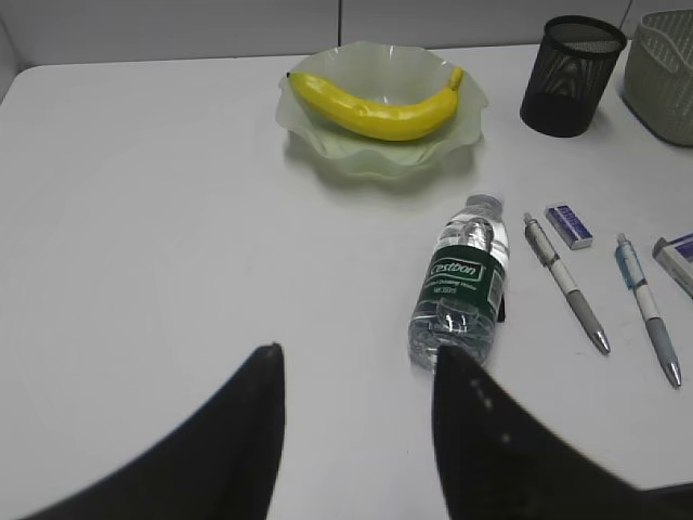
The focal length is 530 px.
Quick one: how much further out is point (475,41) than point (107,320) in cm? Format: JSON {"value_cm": 31.6}
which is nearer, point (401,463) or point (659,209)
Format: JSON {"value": "point (401,463)"}
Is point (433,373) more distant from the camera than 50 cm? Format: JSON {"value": false}
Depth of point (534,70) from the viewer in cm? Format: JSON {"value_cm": 57.8}
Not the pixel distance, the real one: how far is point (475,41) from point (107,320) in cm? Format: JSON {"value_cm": 58.2}
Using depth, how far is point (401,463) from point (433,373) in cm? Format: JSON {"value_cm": 7.0}
